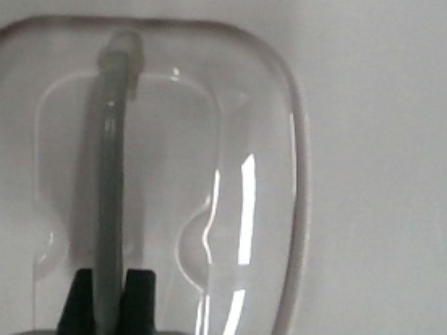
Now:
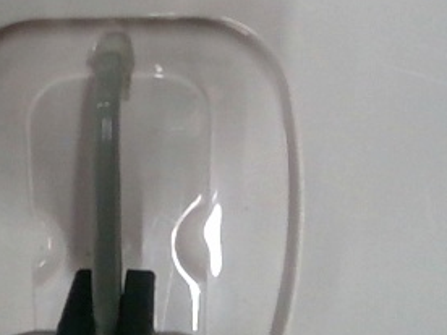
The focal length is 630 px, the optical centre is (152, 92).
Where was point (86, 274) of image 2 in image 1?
on the gripper
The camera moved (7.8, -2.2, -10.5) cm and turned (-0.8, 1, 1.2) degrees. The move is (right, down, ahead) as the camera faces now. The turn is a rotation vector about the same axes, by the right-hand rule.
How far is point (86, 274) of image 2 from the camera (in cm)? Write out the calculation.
Same point in image 1: it moves with the camera, so can't triangulate
Estimated depth ≈ 16.0 cm
